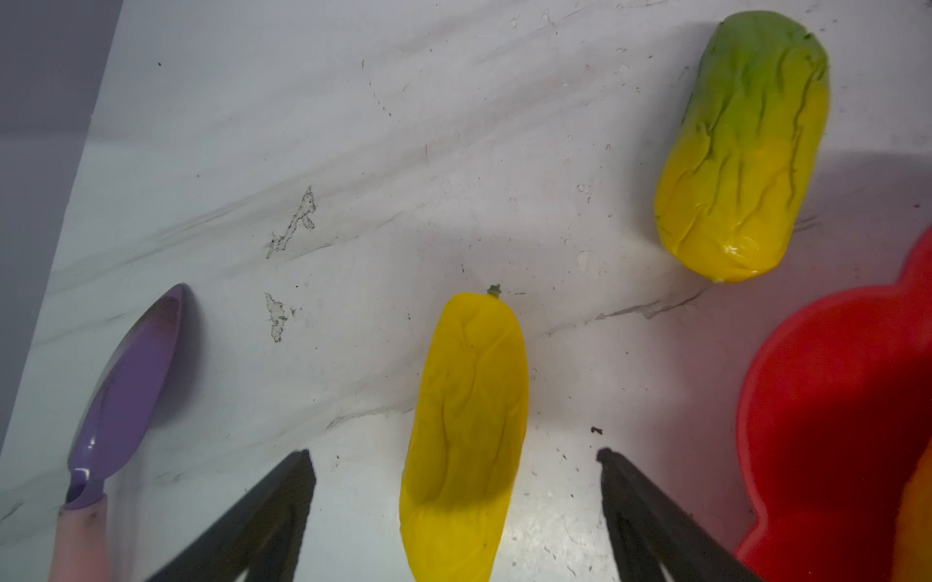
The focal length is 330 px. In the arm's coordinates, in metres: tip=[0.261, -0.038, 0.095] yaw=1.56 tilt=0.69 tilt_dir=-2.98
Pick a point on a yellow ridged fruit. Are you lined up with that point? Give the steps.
Yellow ridged fruit: at (471, 417)
Spot straight below the gripper: (467, 447)
Error right in the picture: about 0.002 m
Error up in the picture: about 0.010 m
Picture right, in the arm's axes = (cos(yaw), sin(yaw)) = (cos(1.56), sin(1.56)) = (0.011, 1.000)
Picture up, in the arm's axes = (-sin(yaw), cos(yaw)) = (-1.000, 0.011)
Move = error right * picture right + error up * picture up = 0.002 * (0.011, 1.000) + 0.010 * (-1.000, 0.011) = (-0.010, 0.002) m
Goal = tip + move = (0.261, -0.038) + (-0.010, 0.002) = (0.251, -0.036) m
Length of the move = sqrt((-0.010)^2 + 0.002^2) = 0.010 m
Lined up (within 0.02 m)? 0.010 < 0.02, so yes
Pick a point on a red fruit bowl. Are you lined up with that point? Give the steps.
Red fruit bowl: at (836, 395)
Spot straight below the gripper: (467, 447)
Error right in the picture: about 0.154 m
Error up in the picture: about 0.015 m
Picture right, in the arm's axes = (cos(yaw), sin(yaw)) = (cos(1.56), sin(1.56)) = (0.011, 1.000)
Picture up, in the arm's axes = (-sin(yaw), cos(yaw)) = (-1.000, 0.011)
Move = error right * picture right + error up * picture up = 0.154 * (0.011, 1.000) + 0.015 * (-1.000, 0.011) = (-0.013, 0.154) m
Goal = tip + move = (0.261, -0.038) + (-0.013, 0.154) = (0.248, 0.116) m
Length of the move = sqrt((-0.013)^2 + 0.154^2) = 0.155 m
Lined up (within 0.02 m)? 0.155 >= 0.02, so no
